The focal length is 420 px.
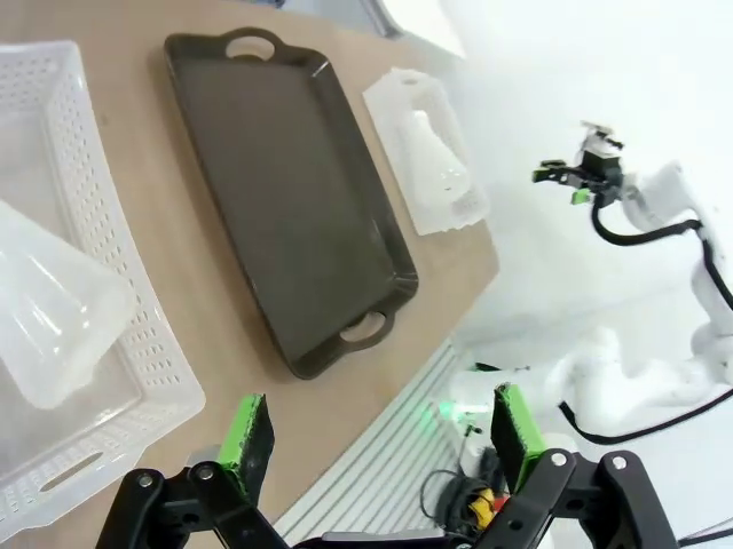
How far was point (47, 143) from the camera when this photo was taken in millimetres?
256

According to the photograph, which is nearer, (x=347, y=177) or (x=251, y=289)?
(x=251, y=289)

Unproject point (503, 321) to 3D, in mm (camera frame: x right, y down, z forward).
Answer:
(628, 194, 1825)

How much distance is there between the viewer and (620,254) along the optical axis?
1468mm

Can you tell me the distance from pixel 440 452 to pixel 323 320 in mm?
598

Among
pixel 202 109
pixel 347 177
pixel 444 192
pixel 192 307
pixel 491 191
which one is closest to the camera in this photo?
pixel 192 307

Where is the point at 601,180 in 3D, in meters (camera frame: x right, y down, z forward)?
(0.421, -0.178, 0.646)

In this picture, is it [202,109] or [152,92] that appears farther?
[202,109]

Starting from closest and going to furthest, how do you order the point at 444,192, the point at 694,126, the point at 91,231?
the point at 91,231, the point at 444,192, the point at 694,126

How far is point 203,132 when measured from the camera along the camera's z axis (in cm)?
38.7

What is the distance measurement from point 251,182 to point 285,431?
10.32 inches

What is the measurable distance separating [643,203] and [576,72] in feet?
2.918

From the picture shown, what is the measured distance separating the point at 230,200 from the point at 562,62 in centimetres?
142.0

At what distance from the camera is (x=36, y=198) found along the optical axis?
0.244 metres

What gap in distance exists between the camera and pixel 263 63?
1.583ft

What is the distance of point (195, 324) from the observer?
1.127 ft

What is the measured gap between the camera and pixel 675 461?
1.242m

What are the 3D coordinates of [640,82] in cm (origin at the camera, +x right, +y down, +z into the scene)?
(99.3, -71.2, 114.7)

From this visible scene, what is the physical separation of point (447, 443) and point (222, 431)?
0.719 m

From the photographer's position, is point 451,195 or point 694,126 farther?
point 694,126

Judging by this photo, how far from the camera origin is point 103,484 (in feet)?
0.609

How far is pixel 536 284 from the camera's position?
1693mm

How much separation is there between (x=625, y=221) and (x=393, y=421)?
125.6 cm
